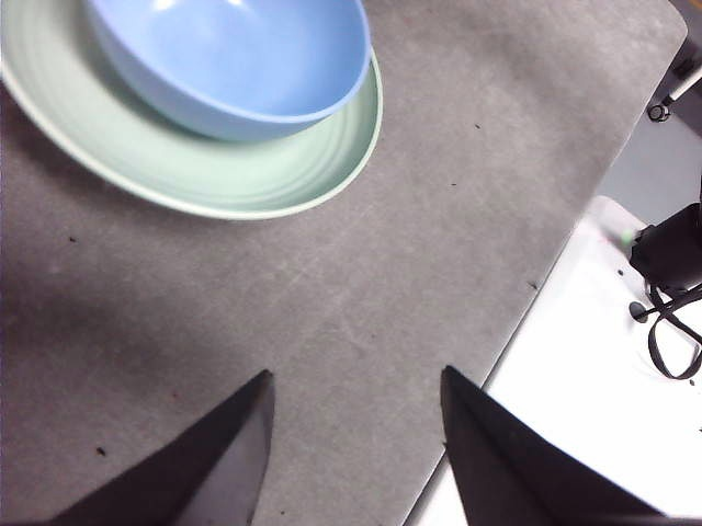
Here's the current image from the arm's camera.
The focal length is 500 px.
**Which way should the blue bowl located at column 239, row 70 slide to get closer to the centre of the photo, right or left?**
right

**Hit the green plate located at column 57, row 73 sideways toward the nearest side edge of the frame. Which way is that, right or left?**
left

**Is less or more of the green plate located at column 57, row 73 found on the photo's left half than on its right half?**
more

